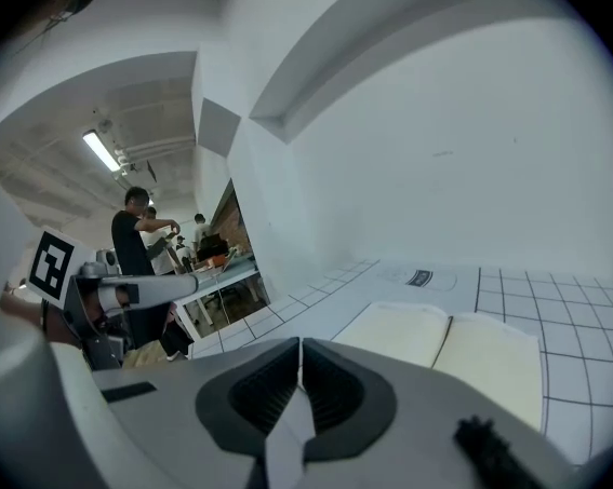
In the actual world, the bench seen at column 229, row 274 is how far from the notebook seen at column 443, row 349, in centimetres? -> 116.4
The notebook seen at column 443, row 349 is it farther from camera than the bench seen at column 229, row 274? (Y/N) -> N
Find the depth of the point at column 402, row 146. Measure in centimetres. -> 37.0
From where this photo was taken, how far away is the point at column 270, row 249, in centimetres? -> 76.6
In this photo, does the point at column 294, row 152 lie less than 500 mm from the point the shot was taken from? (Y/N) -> N
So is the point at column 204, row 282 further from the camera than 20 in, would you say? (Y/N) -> Y
